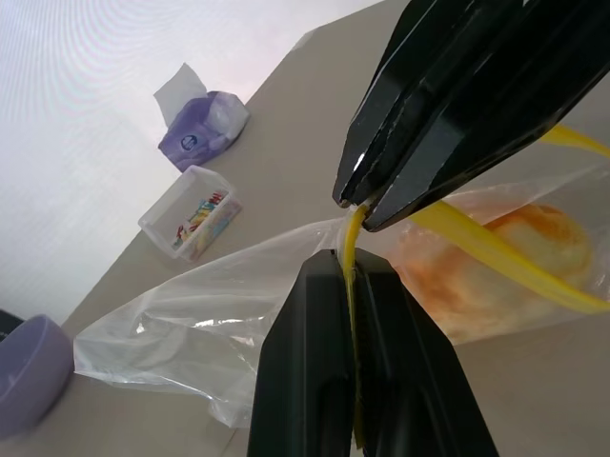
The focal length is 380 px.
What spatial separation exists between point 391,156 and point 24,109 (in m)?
0.79

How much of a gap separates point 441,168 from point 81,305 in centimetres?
60.3

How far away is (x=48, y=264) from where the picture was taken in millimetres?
724

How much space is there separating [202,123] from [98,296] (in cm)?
29.4

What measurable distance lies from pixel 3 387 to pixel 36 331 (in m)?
0.07

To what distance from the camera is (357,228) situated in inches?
3.24

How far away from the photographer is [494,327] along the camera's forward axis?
17.2 centimetres

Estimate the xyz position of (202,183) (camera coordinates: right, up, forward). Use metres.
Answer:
(-0.131, 0.059, 0.482)

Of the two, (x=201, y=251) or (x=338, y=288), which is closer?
(x=338, y=288)

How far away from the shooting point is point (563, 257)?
0.471 ft

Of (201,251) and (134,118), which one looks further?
(134,118)

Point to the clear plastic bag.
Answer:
(238, 314)

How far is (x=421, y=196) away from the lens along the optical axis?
0.241ft

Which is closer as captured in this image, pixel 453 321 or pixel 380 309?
pixel 380 309

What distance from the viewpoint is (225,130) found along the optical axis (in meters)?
0.57

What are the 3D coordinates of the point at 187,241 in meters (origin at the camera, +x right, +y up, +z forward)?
(-0.126, -0.013, 0.403)

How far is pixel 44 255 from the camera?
2.355 ft

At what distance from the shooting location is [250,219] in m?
0.40
